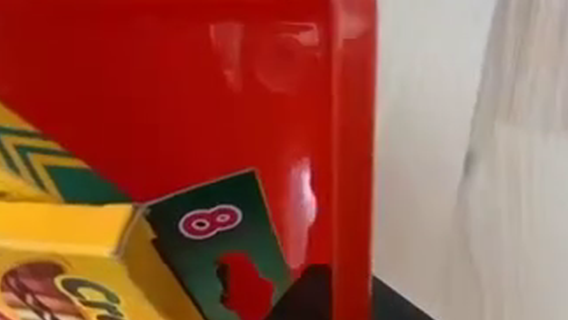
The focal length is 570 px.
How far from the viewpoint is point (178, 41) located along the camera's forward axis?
0.131m

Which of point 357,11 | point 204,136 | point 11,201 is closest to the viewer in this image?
point 357,11

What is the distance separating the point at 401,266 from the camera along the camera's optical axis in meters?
0.191

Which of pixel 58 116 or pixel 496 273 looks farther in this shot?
pixel 496 273

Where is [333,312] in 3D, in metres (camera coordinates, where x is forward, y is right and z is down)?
(0.079, 0.007, 0.021)

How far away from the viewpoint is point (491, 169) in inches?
7.51

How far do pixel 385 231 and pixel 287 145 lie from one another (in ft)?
0.239

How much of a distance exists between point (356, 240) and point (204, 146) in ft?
0.226

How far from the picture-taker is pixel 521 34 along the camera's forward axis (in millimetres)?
193

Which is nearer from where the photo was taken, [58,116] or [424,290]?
[58,116]

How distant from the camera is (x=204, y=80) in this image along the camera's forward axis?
0.133 metres

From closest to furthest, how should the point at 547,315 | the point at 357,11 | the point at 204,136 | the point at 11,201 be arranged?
the point at 357,11 < the point at 11,201 < the point at 204,136 < the point at 547,315

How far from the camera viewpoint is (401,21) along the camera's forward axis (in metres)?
0.198

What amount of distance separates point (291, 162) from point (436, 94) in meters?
0.081

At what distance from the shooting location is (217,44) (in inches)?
5.14

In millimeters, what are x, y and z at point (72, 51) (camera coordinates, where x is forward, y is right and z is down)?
(135, -50, -25)

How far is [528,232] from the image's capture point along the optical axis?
0.188 m

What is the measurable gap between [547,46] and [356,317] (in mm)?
152

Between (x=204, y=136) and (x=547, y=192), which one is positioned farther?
(x=547, y=192)

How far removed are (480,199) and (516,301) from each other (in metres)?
0.036

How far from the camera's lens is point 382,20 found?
0.199 meters

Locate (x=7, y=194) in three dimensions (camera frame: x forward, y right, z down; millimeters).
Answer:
(101, -50, 6)

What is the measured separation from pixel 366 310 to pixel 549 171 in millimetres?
137
